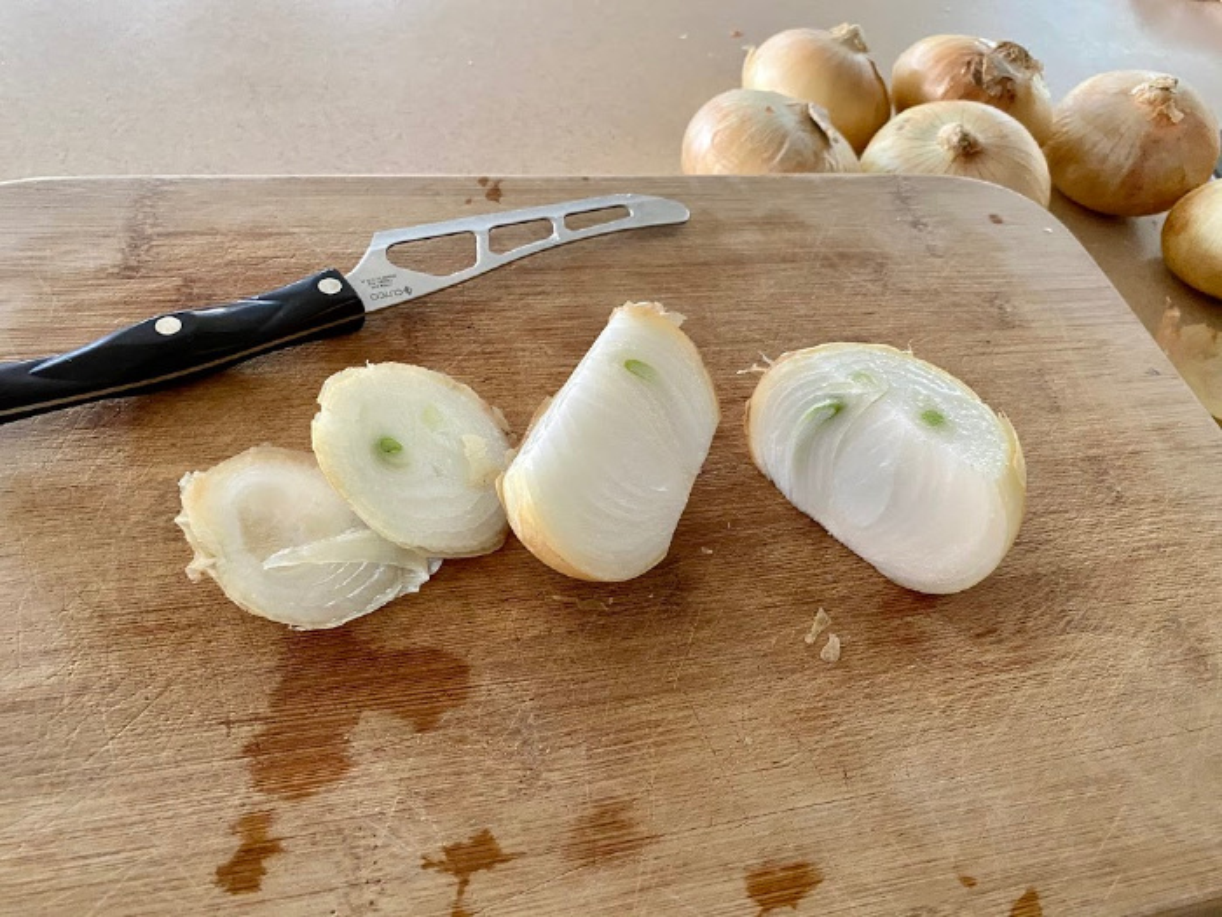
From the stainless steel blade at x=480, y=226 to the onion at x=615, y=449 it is 149 mm.
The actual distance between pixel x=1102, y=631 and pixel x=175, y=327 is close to 325 mm.
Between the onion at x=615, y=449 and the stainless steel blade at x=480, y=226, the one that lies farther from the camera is the stainless steel blade.
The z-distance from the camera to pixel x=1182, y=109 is 702 mm.
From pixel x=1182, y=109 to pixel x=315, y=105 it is 426 mm.
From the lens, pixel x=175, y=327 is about 513 mm away.
